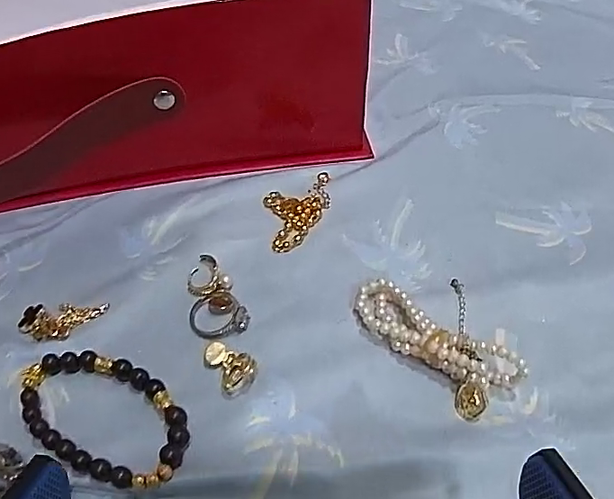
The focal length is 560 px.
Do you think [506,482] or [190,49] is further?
[190,49]

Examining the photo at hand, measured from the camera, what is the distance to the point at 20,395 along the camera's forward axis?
7.66 inches

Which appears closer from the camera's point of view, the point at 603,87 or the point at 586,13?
the point at 603,87

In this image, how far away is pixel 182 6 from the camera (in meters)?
0.216

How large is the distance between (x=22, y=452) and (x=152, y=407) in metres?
0.054

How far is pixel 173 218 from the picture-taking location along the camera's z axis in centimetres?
26.0

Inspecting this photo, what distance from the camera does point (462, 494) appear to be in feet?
0.545

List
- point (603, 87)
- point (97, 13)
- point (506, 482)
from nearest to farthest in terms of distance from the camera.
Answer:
point (506, 482), point (603, 87), point (97, 13)

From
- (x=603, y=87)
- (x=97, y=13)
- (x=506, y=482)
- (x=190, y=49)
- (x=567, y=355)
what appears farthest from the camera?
(x=97, y=13)

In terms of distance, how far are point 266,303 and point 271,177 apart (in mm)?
78

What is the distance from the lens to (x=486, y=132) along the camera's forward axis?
0.987 ft

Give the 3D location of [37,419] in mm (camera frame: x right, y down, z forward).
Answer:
(-100, 61, 182)

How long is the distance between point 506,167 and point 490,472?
167 millimetres

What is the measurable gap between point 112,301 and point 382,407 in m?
0.120

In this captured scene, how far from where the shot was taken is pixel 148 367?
0.668 ft

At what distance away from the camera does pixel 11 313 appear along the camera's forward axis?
224 millimetres

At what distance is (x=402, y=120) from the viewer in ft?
1.013

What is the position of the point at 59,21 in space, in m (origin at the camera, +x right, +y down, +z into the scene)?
(-0.215, -0.207, 0.431)

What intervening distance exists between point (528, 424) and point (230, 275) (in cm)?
13.4

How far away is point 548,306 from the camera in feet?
0.718

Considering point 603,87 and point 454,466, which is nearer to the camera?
point 454,466

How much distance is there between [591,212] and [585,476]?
0.142 metres

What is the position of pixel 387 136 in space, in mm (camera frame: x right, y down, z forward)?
(44, -62, 299)
